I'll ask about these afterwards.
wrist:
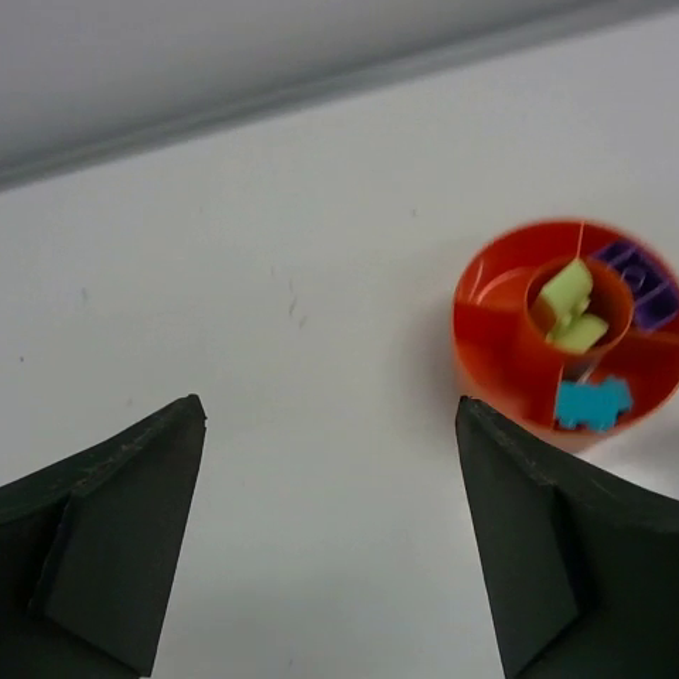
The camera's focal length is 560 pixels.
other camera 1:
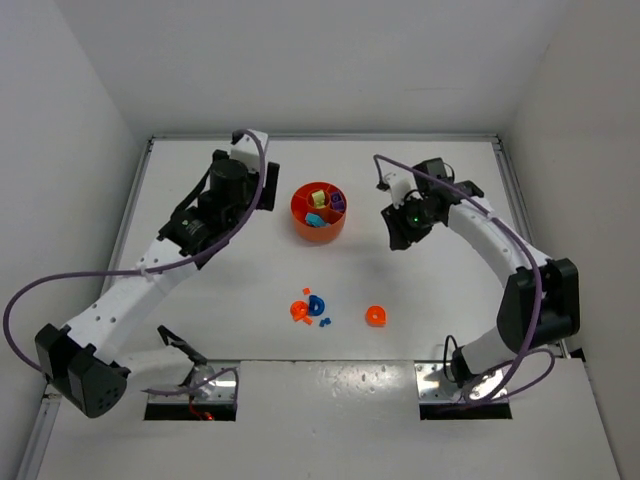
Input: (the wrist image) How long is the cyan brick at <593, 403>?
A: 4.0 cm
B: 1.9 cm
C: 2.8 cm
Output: A
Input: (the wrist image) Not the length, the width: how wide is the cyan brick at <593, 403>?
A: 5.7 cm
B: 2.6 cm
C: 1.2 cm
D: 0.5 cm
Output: B
